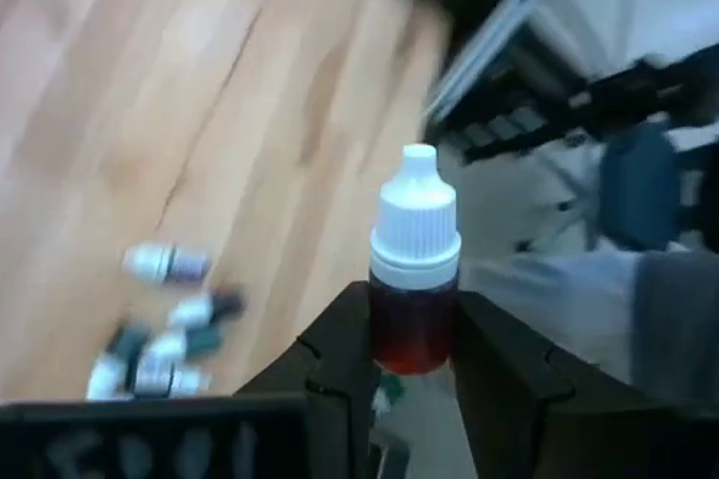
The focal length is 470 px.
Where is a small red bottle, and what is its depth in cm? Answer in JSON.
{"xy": [416, 242], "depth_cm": 8.5}
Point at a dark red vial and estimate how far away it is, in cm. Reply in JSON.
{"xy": [413, 314], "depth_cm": 9.2}
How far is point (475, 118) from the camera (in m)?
0.618
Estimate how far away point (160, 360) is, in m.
0.287
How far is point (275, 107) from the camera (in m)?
0.363
